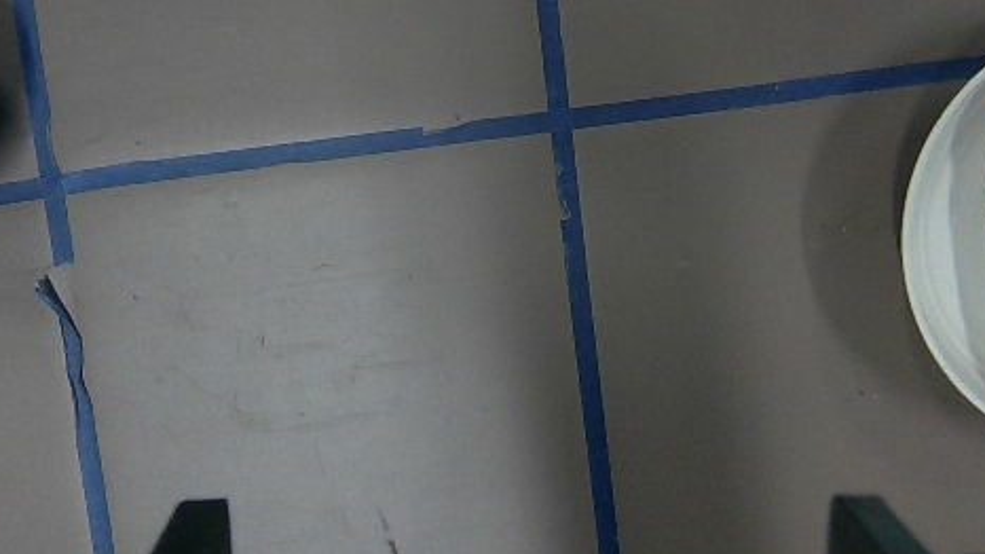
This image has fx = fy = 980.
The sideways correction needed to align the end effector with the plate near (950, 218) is twenty-two centimetres right.
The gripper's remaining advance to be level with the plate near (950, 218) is twenty-nine centimetres.
